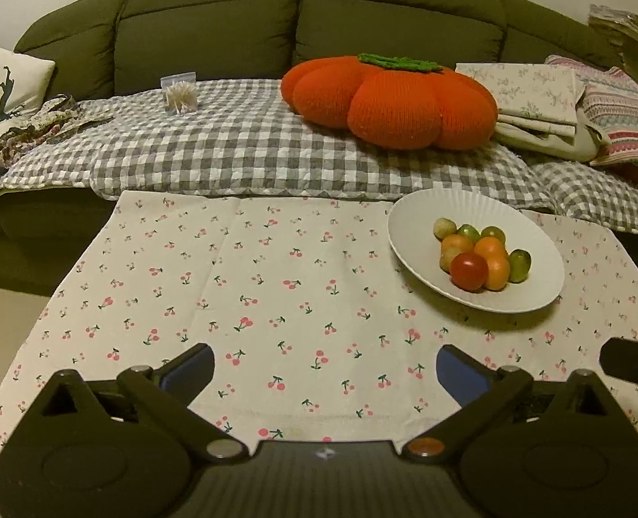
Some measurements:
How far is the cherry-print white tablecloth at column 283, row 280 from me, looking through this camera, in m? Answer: 0.35 metres.
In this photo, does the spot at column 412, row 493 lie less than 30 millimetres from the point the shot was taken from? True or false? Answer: False.
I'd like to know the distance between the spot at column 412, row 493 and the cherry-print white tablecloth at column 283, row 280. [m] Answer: 0.31 metres.
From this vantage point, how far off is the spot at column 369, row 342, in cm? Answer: 29 centimetres.
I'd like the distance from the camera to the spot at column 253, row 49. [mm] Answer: 798 millimetres.
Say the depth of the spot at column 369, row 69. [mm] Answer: 461 millimetres.
